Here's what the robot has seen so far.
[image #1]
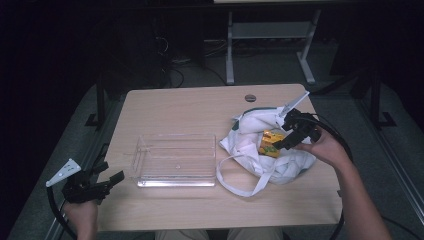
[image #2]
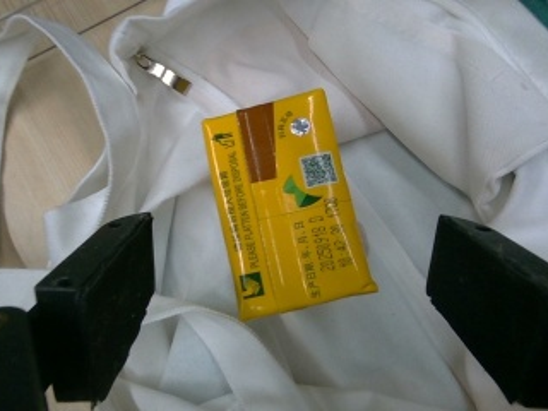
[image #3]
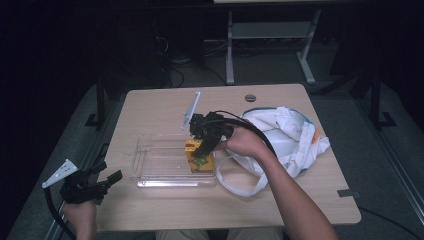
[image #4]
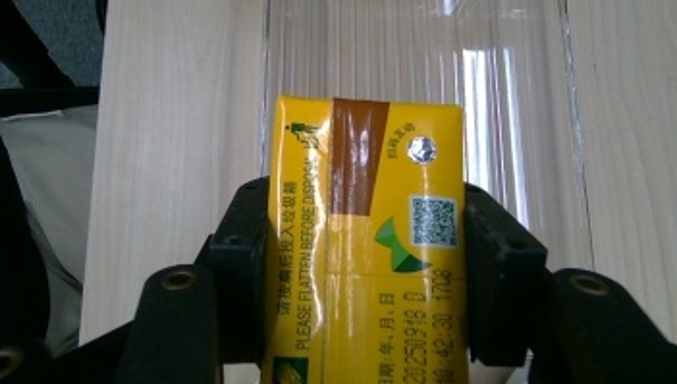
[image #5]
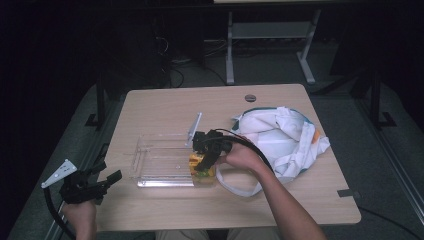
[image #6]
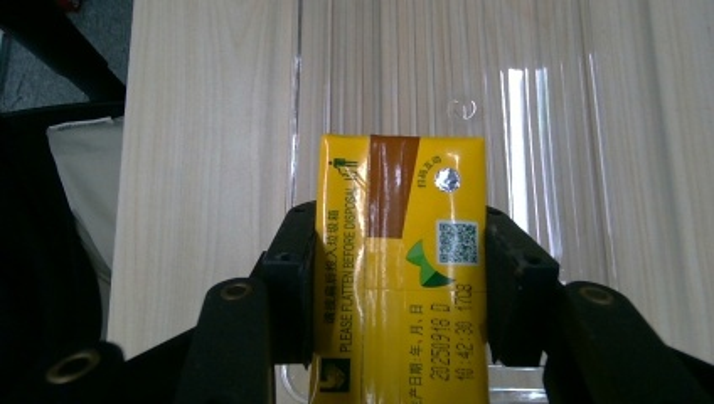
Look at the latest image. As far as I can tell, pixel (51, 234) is two hundred eighty-nine millimetres from the camera.
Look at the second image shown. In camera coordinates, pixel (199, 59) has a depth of two hundred fifteen millimetres.
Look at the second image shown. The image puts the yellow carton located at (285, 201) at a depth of one hundred ten millimetres.
